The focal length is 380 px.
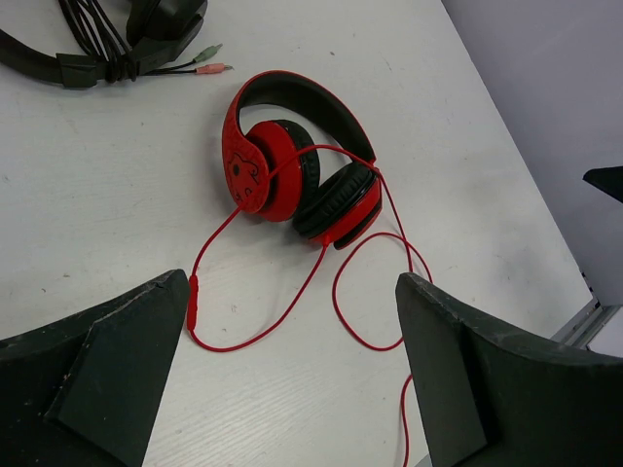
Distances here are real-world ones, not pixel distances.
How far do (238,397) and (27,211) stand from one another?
0.21 m

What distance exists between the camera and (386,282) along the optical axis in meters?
0.43

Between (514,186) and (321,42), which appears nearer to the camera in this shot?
(321,42)

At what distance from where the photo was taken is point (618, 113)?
0.65 m

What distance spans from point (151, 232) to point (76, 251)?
55 mm

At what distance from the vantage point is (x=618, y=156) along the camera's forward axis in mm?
663

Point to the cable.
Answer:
[303, 288]

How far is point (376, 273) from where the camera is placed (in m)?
0.42

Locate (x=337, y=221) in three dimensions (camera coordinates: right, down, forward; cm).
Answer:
(2.8, -1.4, 32.8)

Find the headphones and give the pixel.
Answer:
(258, 170)

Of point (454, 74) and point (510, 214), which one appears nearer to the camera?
point (510, 214)

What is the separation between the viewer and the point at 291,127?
319 millimetres

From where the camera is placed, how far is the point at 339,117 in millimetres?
431

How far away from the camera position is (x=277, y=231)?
374 mm

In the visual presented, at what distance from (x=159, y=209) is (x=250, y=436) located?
0.646ft

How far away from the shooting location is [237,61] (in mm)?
420

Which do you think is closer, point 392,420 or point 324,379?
point 324,379

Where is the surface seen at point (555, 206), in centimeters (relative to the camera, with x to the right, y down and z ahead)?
(49.8, -6.1, 75.1)

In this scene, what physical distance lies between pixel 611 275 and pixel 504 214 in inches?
11.44
